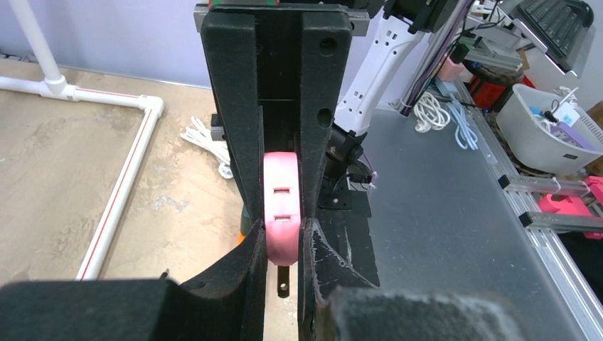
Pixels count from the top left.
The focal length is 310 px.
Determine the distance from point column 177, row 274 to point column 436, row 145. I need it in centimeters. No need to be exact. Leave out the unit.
71
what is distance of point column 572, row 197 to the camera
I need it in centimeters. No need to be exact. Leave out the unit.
82
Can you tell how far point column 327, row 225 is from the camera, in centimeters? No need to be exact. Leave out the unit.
59
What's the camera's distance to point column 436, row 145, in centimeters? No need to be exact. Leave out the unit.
84
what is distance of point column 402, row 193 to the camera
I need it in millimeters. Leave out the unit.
691
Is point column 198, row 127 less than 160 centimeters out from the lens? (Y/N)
Y
